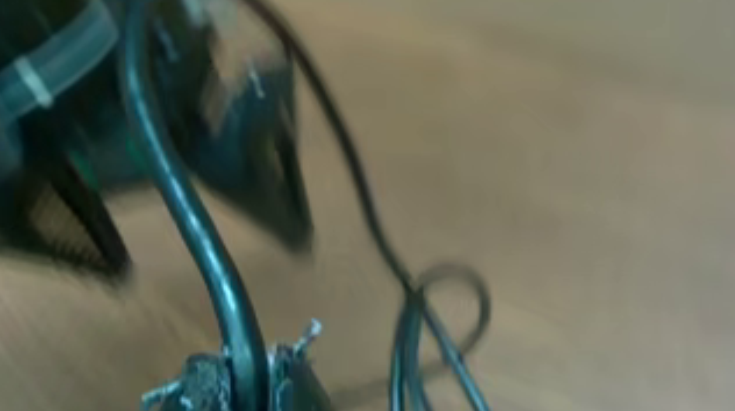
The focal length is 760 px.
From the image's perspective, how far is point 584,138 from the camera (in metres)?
0.570

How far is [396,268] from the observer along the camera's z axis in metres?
0.508

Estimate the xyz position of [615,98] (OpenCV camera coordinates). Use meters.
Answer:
(0.186, -0.083, 0.594)

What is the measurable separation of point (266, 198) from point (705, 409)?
0.279 meters

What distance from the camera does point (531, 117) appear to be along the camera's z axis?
1.954ft

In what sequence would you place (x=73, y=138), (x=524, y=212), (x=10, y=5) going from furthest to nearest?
(x=524, y=212) > (x=73, y=138) > (x=10, y=5)

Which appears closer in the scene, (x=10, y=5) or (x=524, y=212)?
(x=10, y=5)

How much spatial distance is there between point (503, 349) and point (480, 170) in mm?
151

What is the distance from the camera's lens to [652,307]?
46.4 cm

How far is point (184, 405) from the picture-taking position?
0.078 m

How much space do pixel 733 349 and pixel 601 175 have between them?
14.5 centimetres

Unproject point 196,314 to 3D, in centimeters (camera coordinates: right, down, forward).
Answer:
(-11.4, 7.2, 50.1)

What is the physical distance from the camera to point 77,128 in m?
0.240

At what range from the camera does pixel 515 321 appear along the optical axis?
0.469 meters

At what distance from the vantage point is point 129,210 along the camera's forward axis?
585 mm

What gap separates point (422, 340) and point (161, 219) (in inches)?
8.92

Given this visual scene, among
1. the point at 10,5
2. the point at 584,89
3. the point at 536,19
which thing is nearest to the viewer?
the point at 10,5

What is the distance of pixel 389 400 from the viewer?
441 millimetres

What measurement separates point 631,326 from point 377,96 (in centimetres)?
28.0

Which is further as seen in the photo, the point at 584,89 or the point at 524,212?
the point at 584,89

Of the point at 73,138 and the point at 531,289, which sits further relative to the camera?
the point at 531,289

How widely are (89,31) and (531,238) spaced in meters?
0.347

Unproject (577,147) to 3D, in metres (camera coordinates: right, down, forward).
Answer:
(0.149, -0.043, 0.563)
